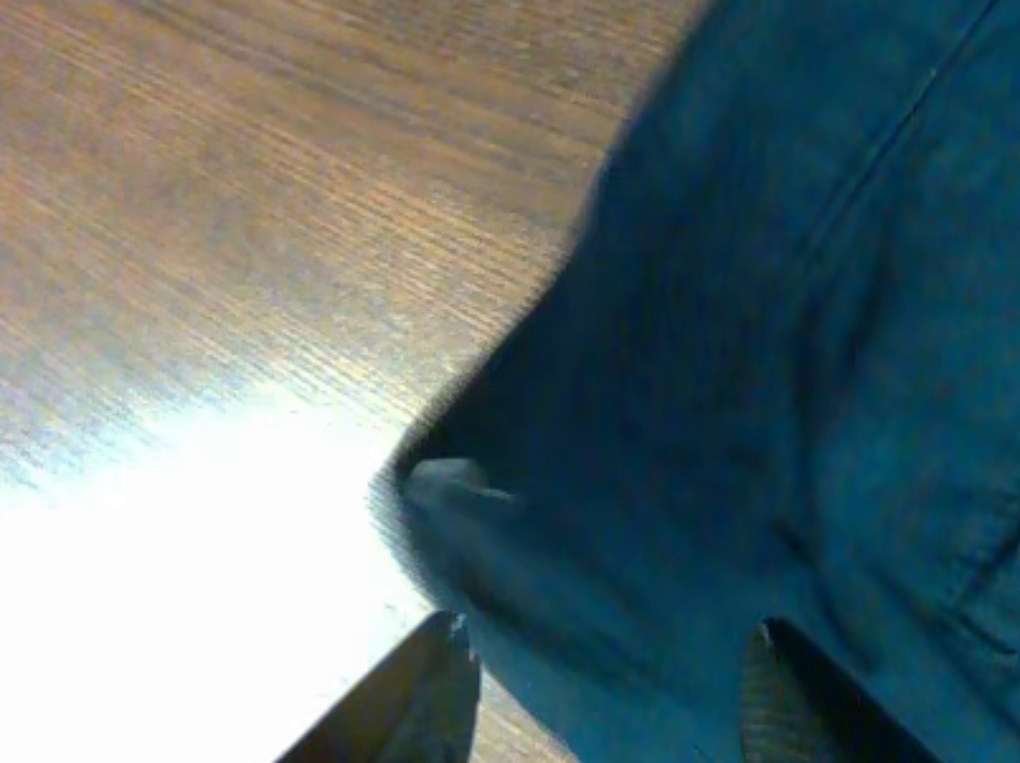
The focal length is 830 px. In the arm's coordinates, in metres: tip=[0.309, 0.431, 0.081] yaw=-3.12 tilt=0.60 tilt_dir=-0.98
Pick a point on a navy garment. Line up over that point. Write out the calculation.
Navy garment: pixel (947, 391)
Spot straight below the gripper: (751, 539)
Gap right in the picture ≈ 0.042 m
Gap up in the picture ≈ 0.032 m
Picture right, in the arm's axes = (cos(yaw), sin(yaw)) = (cos(-3.12), sin(-3.12)) = (-1.000, -0.022)
Picture up, in the arm's axes = (-sin(yaw), cos(yaw)) = (0.022, -1.000)
Move = gap right × picture right + gap up × picture up = 0.042 × (-1.000, -0.022) + 0.032 × (0.022, -1.000) = (-0.041, -0.033) m
Goal = tip + move = (0.309, 0.431) + (-0.041, -0.033) = (0.268, 0.398) m
Length of the move = √((-0.041)² + (-0.033)²) = 0.053 m
Already lined up (within 0.02 m)? 0.053 ≥ 0.02, so no
